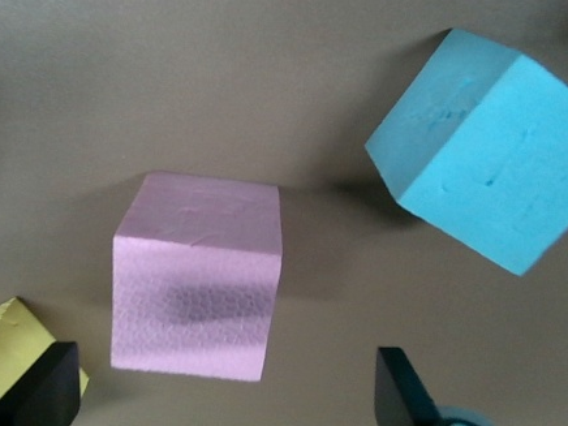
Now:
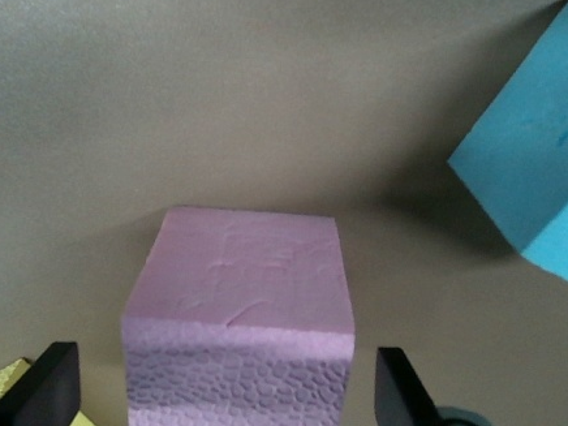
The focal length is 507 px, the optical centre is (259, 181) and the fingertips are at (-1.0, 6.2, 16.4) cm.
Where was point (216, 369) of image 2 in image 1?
[181, 280]
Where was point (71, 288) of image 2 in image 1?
[63, 236]
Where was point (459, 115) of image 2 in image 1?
[373, 110]
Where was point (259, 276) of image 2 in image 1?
[216, 219]
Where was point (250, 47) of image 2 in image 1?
[219, 50]
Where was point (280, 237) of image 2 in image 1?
[234, 196]
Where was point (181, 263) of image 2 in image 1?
[159, 207]
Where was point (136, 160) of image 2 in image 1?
[124, 133]
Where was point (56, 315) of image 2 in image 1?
[49, 260]
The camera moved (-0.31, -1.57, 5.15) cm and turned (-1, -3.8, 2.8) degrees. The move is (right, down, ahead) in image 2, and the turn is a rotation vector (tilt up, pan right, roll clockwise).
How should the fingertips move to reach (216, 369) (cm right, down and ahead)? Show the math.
Match in image 1: (181, 280)
Lens distortion: small
With the camera's turn undone = (181, 280) rotated by (1, 3.8, -2.8) degrees = (220, 273)
Parallax in y = 273 − 369 = -96 px
Pixels from centre = 273 − 181 = 92 px
Depth = (focal length × move down − pixels from centre × move ahead) ÷ parallax = (507 × (-1.57) − 92 × 5.15) ÷ (-96) = (-795.99 − 473.8) ÷ (-96) = -1269.79 ÷ (-96) = 13.2 cm
Right of the camera = (x − centre x) × depth ÷ focal length = (216 − 259) × 13.2 ÷ 507 = -1.1 cm
Down from the camera = (y − centre y) × depth ÷ focal length = (369 − 181) × 13.2 ÷ 507 = 4.9 cm
Offset = (right, down, depth) − fingertips = (-1.1, 4.9, 13.2) − (-1.0, 6.2, 16.4) = (-0.1, -1.3, -3.2) cm
Between the fingers? maybe
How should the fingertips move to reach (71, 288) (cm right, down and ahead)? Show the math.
Match in image 1: (63, 236)
Lens distortion: small
With the camera's turn undone = (63, 236) rotated by (1, 3.8, -2.8) degrees = (104, 234)
Parallax in y = 234 − 288 = -54 px
Pixels from centre = 234 − 181 = 53 px
Depth = (focal length × move down − pixels from centre × move ahead) ÷ parallax = (507 × (-1.57) − 53 × 5.15) ÷ (-54) = (-795.99 − 272.95) ÷ (-54) = -1068.94 ÷ (-54) = 19.8 cm
Right of the camera = (x − centre x) × depth ÷ focal length = (71 − 259) × 19.8 ÷ 507 = -7.3 cm
Down from the camera = (y − centre y) × depth ÷ focal length = (288 − 181) × 19.8 ÷ 507 = 4.2 cm
Offset = (right, down, depth) − fingertips = (-7.3, 4.2, 19.8) − (-1.0, 6.2, 16.4) = (-6.3, -2.0, 3.4) cm
Between the fingers? no
